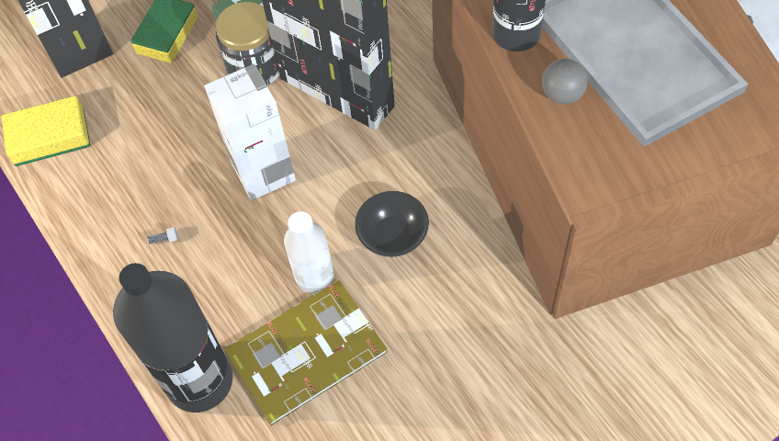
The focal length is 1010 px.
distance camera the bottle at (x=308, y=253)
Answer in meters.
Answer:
1.26 m
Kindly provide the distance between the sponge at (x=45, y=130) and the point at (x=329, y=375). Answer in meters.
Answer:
0.56 m
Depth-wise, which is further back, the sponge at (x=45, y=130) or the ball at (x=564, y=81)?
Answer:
the sponge
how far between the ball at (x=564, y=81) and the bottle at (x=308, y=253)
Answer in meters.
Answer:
0.38 m
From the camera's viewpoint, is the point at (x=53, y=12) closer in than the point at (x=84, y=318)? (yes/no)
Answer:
yes
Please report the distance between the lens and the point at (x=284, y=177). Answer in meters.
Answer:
1.42 m
